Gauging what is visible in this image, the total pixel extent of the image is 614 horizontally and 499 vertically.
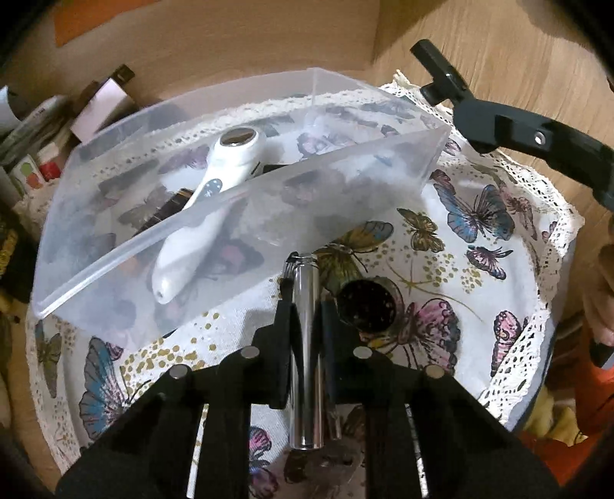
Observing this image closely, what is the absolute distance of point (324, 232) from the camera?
14.0 centimetres

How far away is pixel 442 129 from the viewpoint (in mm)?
131

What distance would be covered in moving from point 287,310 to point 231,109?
205mm

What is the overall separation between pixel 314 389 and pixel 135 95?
369 mm

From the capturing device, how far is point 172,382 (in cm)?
5.9

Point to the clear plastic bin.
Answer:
[238, 207]

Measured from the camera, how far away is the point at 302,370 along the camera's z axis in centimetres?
9.3

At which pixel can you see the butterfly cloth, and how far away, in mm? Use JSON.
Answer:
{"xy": [479, 268], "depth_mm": 152}

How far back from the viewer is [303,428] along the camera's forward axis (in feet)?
0.251

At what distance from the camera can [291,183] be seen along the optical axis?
0.291 feet

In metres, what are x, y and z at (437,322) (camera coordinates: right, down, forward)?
(0.081, 0.046, 0.126)

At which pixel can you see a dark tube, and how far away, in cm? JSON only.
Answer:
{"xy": [168, 209], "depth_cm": 14.8}

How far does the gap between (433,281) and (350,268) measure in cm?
6.0

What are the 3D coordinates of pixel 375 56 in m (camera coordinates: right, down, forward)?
(0.134, -0.380, 0.338)

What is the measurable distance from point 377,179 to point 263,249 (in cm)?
7.7

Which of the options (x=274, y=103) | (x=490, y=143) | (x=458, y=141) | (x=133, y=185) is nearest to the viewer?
(x=490, y=143)

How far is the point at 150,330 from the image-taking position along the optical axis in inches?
3.87

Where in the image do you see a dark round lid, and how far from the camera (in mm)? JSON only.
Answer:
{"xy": [366, 307], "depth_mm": 132}

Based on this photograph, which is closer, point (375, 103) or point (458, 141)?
point (375, 103)

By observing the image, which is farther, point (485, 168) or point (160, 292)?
point (485, 168)

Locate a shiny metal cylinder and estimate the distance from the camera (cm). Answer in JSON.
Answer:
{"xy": [306, 345], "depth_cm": 10.0}

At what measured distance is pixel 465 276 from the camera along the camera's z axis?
0.148 m
